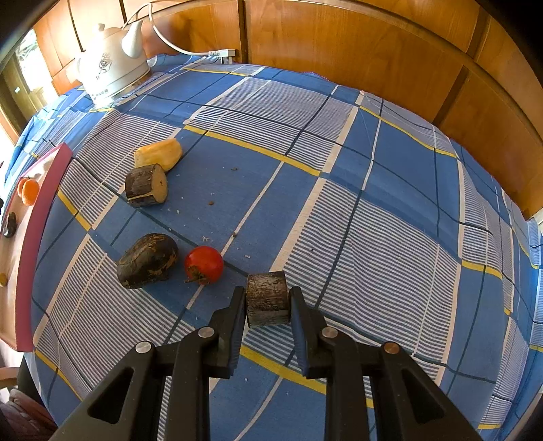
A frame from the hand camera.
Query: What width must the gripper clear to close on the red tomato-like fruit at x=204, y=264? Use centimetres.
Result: 2.6 cm
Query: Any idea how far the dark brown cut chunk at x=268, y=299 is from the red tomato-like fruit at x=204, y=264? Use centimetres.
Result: 4.5 cm
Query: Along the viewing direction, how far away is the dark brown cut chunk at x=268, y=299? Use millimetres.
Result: 112 mm
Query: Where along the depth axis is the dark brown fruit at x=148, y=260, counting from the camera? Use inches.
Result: 4.3 in
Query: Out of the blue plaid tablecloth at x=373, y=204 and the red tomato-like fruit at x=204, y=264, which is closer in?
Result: The red tomato-like fruit
